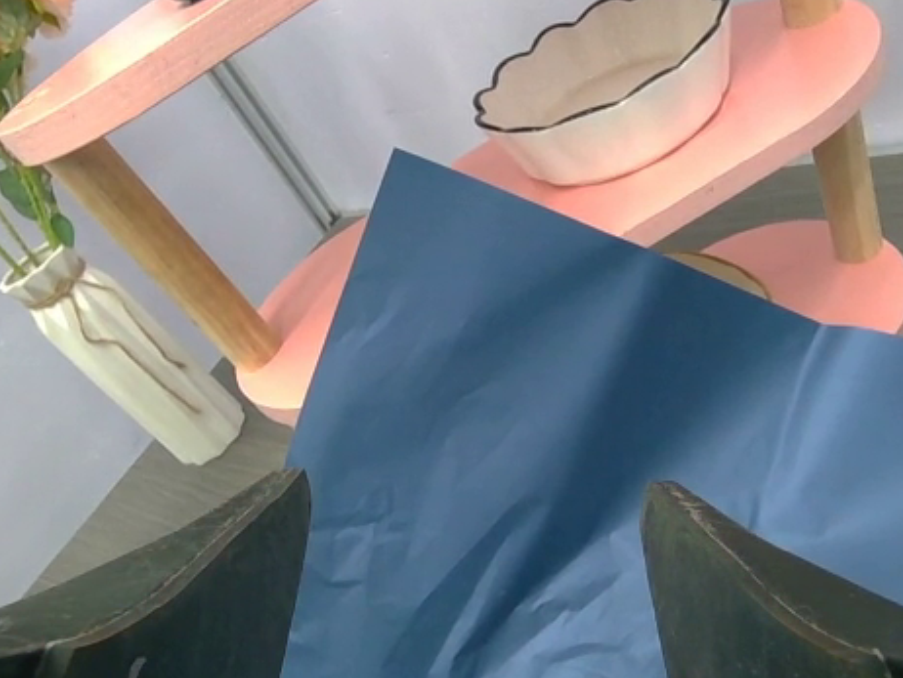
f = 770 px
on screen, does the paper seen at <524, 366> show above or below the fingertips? above
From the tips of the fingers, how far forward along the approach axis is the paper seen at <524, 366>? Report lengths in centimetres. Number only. 17.3
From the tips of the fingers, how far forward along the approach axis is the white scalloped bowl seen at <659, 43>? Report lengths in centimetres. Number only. 35.7
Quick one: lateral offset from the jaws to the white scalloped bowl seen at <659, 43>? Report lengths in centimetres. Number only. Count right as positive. 10.1
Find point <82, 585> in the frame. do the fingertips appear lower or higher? higher
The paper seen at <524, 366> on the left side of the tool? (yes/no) no
